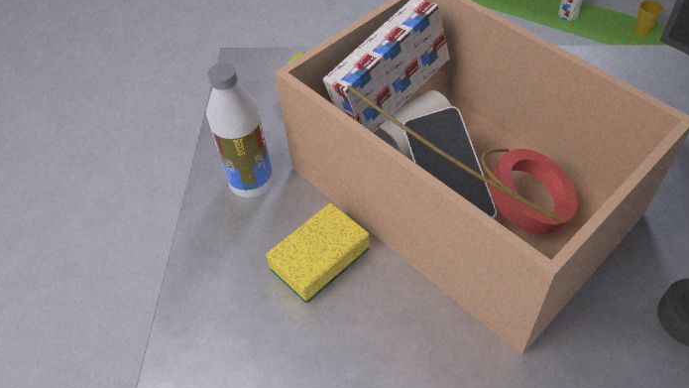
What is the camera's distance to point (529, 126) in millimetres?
821

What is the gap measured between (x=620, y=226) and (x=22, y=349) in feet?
4.188

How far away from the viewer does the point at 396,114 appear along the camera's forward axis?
0.801m

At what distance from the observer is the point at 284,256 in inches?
28.50

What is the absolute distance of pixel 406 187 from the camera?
2.104ft

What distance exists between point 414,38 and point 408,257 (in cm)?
26.6

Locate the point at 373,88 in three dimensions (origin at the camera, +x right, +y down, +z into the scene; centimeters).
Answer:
(3.4, -12.5, 74.4)

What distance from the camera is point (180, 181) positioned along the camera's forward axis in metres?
1.674

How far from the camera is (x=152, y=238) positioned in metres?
1.567

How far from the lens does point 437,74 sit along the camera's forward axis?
904 mm

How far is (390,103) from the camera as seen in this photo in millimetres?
779

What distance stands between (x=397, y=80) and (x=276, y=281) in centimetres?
28.3

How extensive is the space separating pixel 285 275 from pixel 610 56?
620mm

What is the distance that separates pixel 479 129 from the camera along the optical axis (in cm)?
87.1

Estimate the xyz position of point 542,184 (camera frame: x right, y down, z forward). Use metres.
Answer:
(0.260, -0.013, 0.806)

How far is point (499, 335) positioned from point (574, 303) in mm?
99

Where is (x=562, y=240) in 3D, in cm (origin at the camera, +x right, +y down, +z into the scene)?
(26.6, 5.7, 75.1)
